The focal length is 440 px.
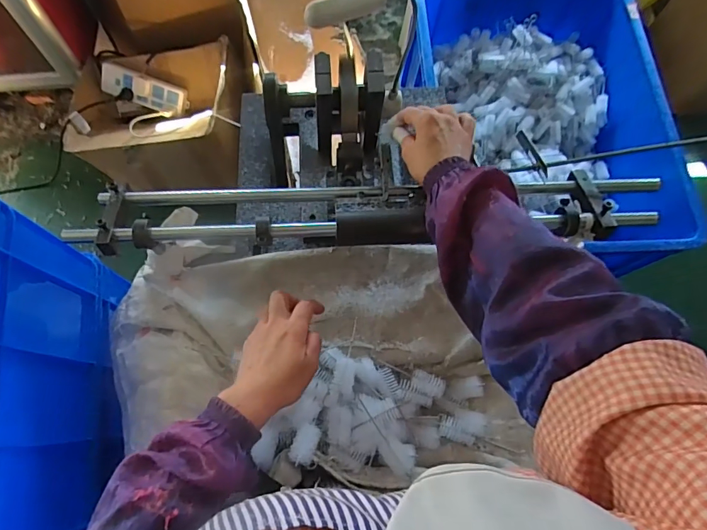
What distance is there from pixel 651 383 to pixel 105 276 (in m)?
0.766

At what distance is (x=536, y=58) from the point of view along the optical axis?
2.836 feet

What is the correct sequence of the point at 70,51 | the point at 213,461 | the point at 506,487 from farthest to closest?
the point at 70,51
the point at 213,461
the point at 506,487

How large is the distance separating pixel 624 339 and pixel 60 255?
27.37 inches

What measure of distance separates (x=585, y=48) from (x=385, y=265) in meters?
0.653

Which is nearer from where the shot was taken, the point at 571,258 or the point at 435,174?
the point at 571,258

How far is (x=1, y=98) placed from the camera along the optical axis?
1361 millimetres

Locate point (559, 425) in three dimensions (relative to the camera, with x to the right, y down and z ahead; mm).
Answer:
(133, 105, 297)

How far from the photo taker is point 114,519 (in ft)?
1.023

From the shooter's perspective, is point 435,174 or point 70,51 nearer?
point 435,174

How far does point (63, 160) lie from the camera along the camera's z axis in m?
1.315

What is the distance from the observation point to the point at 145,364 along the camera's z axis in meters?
0.532

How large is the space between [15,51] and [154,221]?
3.451 ft

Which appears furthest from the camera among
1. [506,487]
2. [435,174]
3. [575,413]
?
[435,174]

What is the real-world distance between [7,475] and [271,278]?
36.2 centimetres

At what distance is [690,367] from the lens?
10.81 inches

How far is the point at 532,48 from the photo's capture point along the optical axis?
862 mm

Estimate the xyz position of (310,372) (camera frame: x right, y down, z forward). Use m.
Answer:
(-0.043, 0.107, 0.434)

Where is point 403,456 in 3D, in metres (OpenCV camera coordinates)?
(0.055, 0.215, 0.499)

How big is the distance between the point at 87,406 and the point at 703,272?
1463 millimetres

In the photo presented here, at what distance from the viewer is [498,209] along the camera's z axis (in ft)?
1.323

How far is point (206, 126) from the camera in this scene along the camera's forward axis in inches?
41.26

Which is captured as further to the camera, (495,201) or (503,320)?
(495,201)
